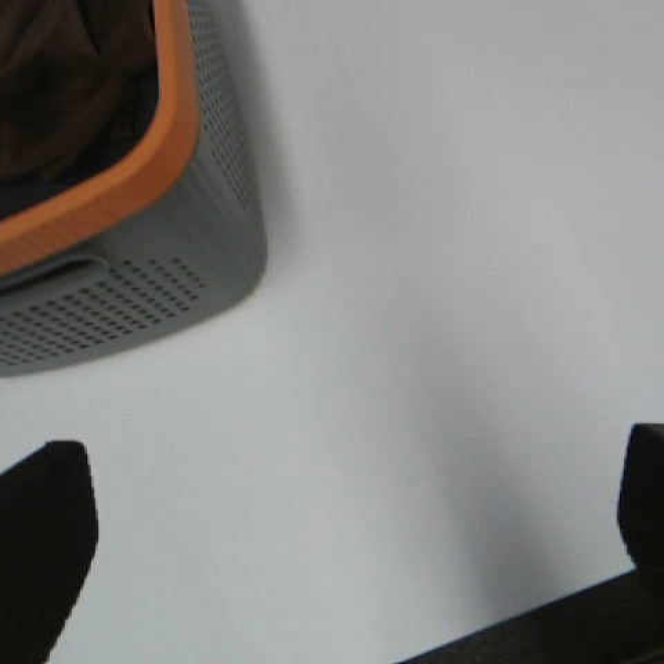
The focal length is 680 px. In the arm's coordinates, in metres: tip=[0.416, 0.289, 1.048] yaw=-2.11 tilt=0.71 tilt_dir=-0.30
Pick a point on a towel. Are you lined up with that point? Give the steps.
Towel: pixel (7, 83)
Spot straight below the gripper: (440, 515)
Offset right in the picture ~ -0.245 m
Offset up in the picture ~ 0.244 m
Picture right, in the arm's axes = (cos(yaw), sin(yaw)) = (cos(-2.11), sin(-2.11)) = (-0.513, -0.858)
Picture up, in the arm's axes = (-sin(yaw), cos(yaw)) = (0.858, -0.513)
Move = offset right * picture right + offset up * picture up = -0.245 * (-0.513, -0.858) + 0.244 * (0.858, -0.513) = (0.335, 0.085) m
Target = tip + move = (0.416, 0.289) + (0.335, 0.085) = (0.751, 0.374) m
Distance to move = sqrt(0.335**2 + 0.085**2) = 0.346 m
Lined up (within 0.02 m)? 0.346 >= 0.02, so no
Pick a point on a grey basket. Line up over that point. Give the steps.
Grey basket: pixel (118, 305)
Spot straight below the gripper: (440, 515)
Offset right in the picture ~ -0.184 m
Offset up in the picture ~ 0.117 m
Picture right, in the arm's axes = (cos(yaw), sin(yaw)) = (cos(-2.11), sin(-2.11)) = (-0.513, -0.858)
Picture up, in the arm's axes = (-sin(yaw), cos(yaw)) = (0.858, -0.513)
Move = offset right * picture right + offset up * picture up = -0.184 * (-0.513, -0.858) + 0.117 * (0.858, -0.513) = (0.195, 0.098) m
Target = tip + move = (0.416, 0.289) + (0.195, 0.098) = (0.611, 0.387) m
Distance to move = sqrt(0.195**2 + 0.098**2) = 0.218 m
Lined up to begin with (within 0.02 m)? 0.218 >= 0.02, so no
